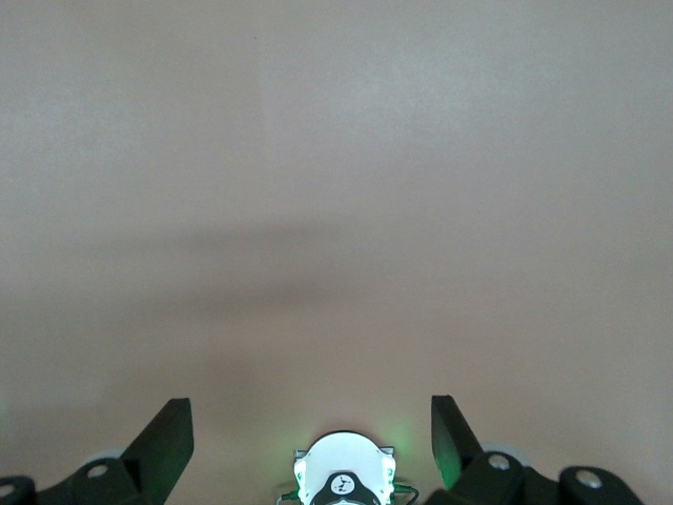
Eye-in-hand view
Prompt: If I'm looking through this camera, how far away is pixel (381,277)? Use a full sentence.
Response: Measured from the camera, pixel (381,277) is 674 millimetres away.

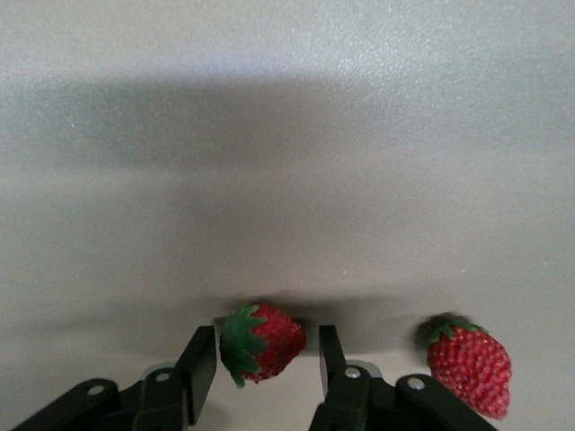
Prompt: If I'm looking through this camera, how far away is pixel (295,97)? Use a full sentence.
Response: Measured from the camera, pixel (295,97) is 125 millimetres away.

